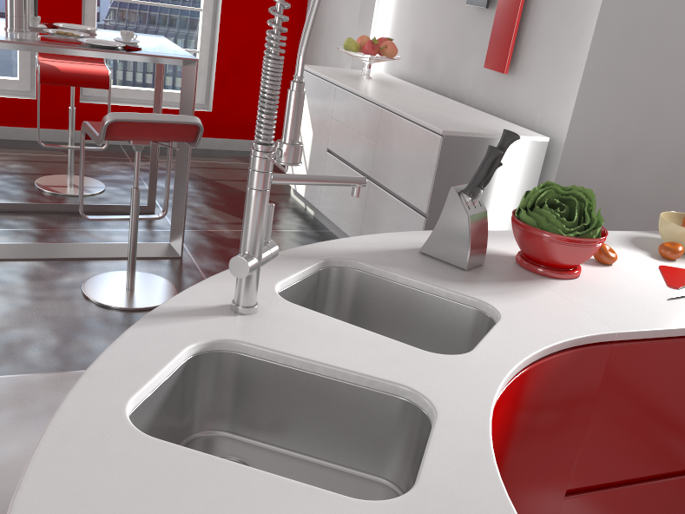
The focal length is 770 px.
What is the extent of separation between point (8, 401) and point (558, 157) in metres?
2.70

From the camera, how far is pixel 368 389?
1251 mm

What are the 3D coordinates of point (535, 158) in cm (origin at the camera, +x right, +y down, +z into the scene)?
(94, -48, 377)

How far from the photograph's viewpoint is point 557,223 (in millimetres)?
1810

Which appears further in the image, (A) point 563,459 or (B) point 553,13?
(B) point 553,13

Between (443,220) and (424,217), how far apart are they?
6.11ft

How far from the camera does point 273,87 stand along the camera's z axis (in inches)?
49.4

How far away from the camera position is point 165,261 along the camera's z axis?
3859 millimetres

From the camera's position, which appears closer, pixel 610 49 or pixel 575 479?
pixel 575 479

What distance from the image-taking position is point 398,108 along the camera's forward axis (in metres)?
3.91

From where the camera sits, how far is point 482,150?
363cm

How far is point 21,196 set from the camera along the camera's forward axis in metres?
4.44

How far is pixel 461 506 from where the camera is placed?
97cm

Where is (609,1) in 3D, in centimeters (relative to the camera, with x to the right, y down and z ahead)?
(110, -105, 322)

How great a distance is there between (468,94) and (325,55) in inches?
65.4

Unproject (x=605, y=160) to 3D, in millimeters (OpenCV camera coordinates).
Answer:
(1096, -403, 3243)

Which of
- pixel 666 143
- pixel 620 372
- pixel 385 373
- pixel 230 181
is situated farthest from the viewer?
pixel 230 181

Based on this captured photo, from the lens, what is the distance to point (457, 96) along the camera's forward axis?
4601mm

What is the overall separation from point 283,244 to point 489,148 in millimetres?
2742

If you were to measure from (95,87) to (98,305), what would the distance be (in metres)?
1.67

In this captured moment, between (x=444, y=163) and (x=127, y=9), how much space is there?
10.7ft

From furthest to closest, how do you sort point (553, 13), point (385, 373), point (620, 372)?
point (553, 13)
point (620, 372)
point (385, 373)
